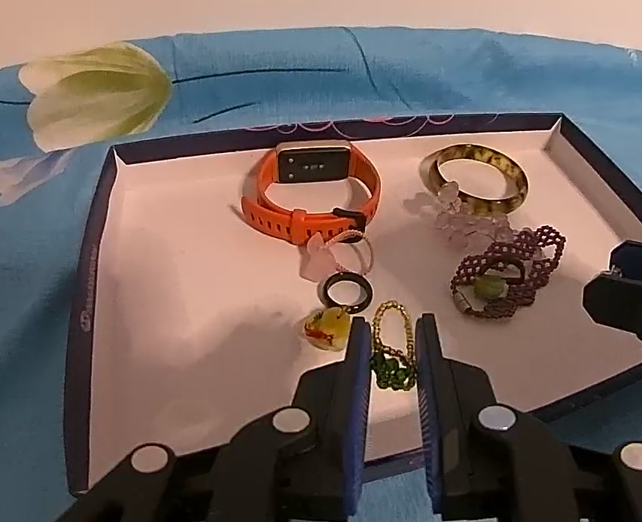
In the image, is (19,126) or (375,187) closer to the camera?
(375,187)

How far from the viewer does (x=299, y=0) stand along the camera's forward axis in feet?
1.006

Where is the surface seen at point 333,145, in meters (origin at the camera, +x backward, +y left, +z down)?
(-0.248, -0.006, -0.063)

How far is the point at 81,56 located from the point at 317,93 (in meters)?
0.186

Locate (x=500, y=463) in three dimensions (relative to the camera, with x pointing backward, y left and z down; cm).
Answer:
(-7.1, -3.0, 3.6)

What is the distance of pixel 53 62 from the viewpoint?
0.284 metres

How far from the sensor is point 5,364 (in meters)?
0.171

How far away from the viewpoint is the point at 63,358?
0.177 meters

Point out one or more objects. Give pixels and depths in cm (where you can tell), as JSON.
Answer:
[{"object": "yellow pendant", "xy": [327, 329], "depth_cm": 18.7}, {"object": "orange watch", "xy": [311, 197]}, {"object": "black ring", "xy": [328, 293]}, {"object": "mottled bangle", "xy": [509, 202]}, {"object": "white tray", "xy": [86, 299], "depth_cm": 17.3}, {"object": "purple bead bracelet", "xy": [507, 269]}]

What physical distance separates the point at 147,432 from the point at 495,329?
6.08 inches

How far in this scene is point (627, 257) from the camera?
0.146 m

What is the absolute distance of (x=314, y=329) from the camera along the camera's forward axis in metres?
0.188

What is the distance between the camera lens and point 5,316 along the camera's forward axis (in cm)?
18.7

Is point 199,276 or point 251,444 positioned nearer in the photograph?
point 251,444

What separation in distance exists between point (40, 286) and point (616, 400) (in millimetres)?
275

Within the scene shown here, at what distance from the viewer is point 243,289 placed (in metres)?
0.210

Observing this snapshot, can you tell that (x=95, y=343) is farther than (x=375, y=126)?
No

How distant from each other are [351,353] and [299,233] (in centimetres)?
12.2
